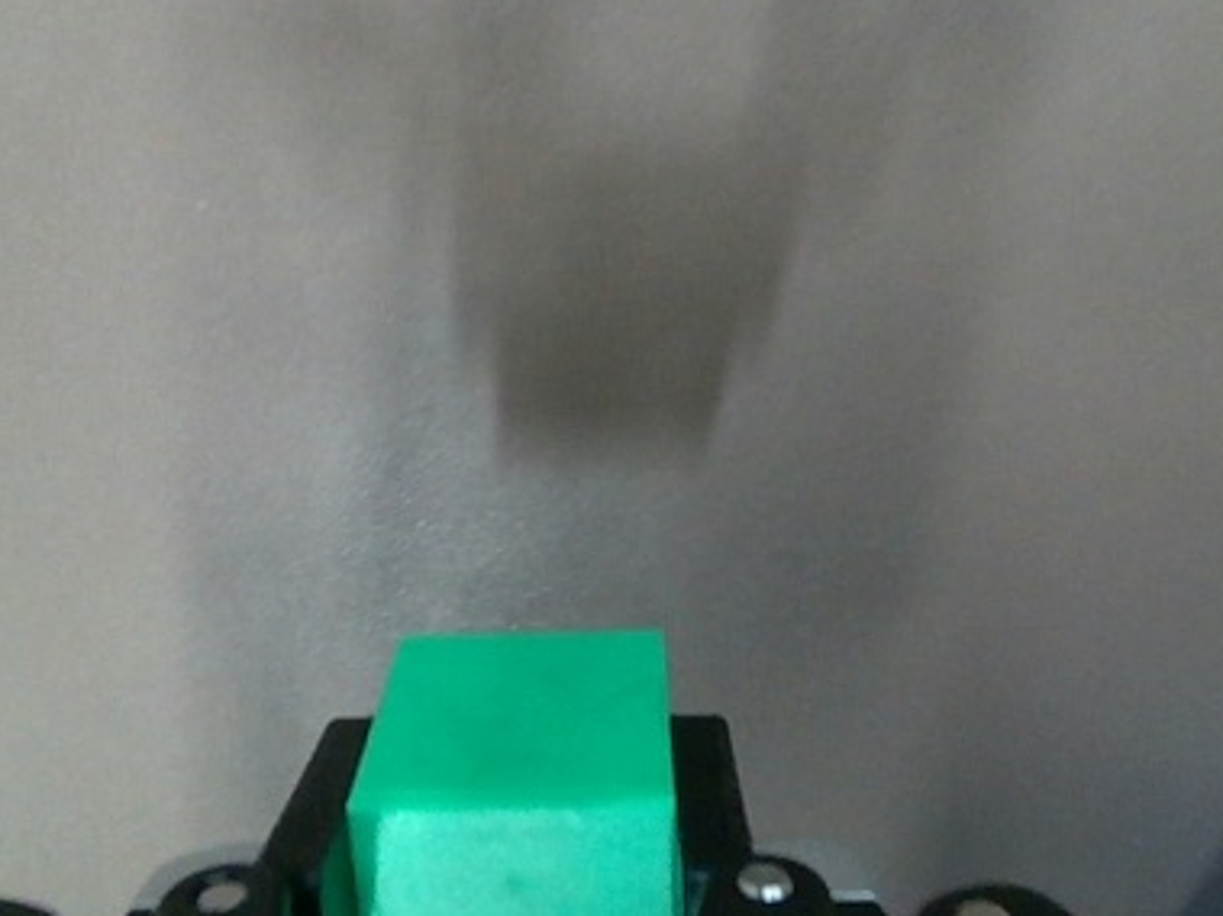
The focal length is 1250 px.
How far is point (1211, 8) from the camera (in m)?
0.194
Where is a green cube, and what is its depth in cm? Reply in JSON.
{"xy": [511, 804], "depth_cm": 12.7}
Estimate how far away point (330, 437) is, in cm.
21.5
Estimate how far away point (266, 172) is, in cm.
19.9
